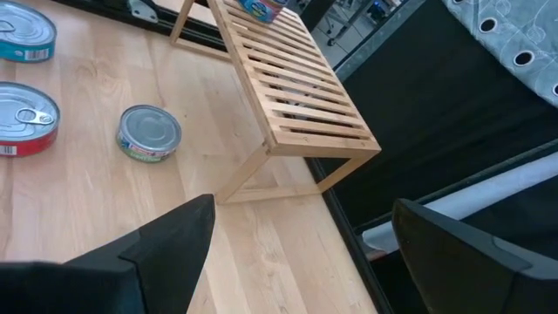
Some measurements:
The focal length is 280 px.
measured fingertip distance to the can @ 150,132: 36.2 cm
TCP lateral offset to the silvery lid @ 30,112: 30.1 cm left
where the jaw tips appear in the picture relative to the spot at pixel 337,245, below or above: above
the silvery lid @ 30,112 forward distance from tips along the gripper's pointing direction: 22.3 cm
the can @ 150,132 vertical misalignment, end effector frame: 5.1 cm down
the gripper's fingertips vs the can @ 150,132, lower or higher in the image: lower
